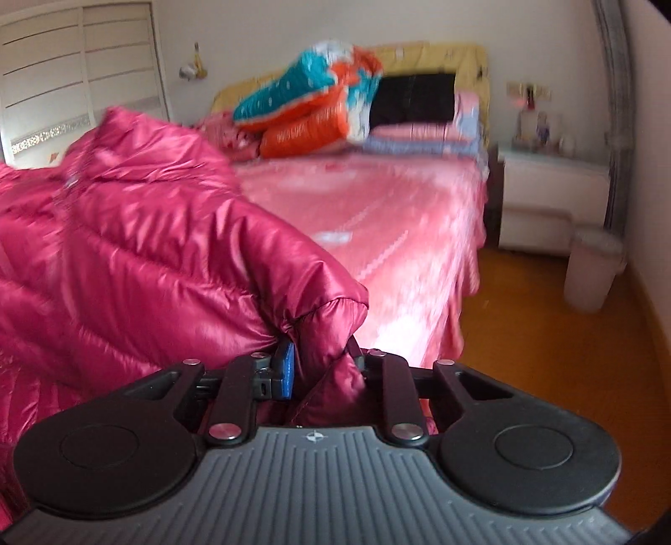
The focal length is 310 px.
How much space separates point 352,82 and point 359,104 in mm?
101

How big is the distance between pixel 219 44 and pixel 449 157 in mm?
1891

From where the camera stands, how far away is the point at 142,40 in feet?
5.906

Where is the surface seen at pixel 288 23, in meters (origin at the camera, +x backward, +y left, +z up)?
(-1.461, 0.238, 1.574)

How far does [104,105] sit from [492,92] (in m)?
2.672

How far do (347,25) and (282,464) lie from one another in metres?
1.924

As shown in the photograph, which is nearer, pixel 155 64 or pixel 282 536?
pixel 282 536

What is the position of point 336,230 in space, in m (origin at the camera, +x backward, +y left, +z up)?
(-0.604, -0.018, 0.091)

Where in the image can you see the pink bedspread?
[377,218]

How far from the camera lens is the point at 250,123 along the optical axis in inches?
51.53

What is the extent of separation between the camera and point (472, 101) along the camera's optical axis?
1.031m

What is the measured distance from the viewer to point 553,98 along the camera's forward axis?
990mm

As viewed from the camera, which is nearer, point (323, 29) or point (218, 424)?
point (218, 424)

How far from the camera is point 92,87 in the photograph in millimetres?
1596

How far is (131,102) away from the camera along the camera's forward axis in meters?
1.935

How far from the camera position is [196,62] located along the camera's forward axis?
1.873m

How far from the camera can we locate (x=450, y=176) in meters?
0.888

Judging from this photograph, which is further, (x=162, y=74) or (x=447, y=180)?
(x=162, y=74)
